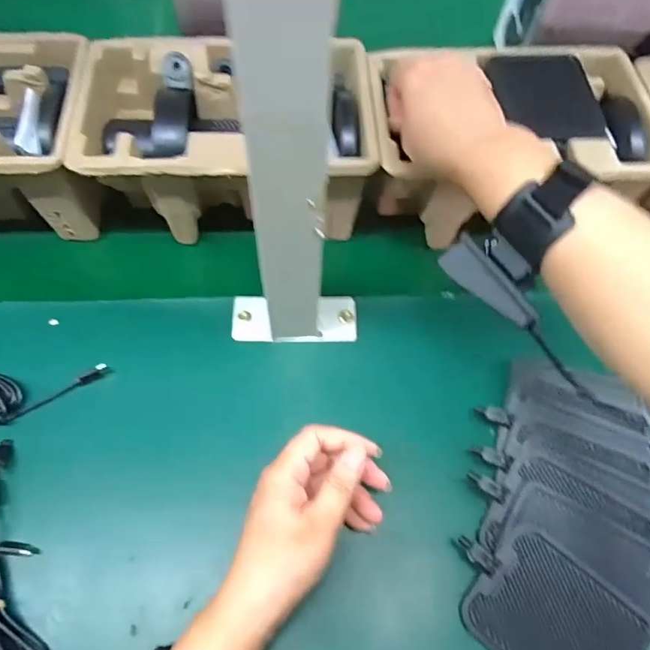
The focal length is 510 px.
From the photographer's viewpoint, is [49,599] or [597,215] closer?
[597,215]

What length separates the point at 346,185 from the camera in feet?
1.345

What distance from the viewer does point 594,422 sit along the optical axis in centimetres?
37.6

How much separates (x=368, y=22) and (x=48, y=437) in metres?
0.642

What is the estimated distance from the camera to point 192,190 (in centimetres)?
40.2

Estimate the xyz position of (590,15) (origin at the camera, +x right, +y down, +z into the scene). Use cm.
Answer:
(24.1, -28.1, 46.1)

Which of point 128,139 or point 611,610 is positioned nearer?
point 611,610

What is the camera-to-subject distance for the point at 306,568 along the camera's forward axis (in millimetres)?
272

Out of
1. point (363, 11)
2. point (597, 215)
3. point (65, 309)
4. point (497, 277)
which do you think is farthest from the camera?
point (363, 11)

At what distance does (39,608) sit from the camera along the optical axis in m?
0.320

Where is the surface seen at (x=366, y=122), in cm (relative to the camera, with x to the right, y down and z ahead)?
(3.2, -15.7, 39.6)

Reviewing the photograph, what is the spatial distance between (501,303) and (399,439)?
0.184 metres

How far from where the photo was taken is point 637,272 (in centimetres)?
25.3

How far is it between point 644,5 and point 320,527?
524 mm

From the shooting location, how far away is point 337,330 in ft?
1.370

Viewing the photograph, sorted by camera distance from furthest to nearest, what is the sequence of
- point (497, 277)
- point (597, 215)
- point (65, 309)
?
point (65, 309) > point (497, 277) > point (597, 215)

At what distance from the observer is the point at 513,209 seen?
0.283 metres

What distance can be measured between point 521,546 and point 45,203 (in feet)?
1.435

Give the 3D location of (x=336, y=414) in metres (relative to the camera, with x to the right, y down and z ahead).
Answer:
(0.011, 0.082, 0.464)

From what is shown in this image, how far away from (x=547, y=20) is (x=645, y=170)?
19.7 centimetres

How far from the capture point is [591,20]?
465 mm

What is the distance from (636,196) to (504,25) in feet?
0.933

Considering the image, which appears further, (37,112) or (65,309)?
(65,309)
